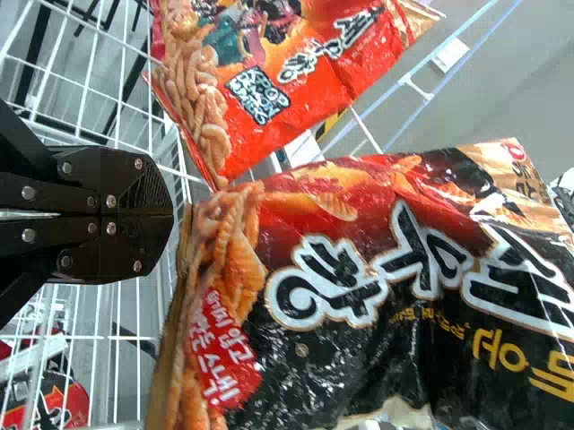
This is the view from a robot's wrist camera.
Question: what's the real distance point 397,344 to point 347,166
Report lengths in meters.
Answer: approximately 0.082m

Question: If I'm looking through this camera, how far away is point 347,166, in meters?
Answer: approximately 0.166m

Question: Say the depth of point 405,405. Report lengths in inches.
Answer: approximately 5.8in

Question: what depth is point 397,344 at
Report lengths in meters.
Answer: approximately 0.148m

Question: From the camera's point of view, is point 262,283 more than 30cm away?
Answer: no

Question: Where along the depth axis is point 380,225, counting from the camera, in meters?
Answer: approximately 0.147m

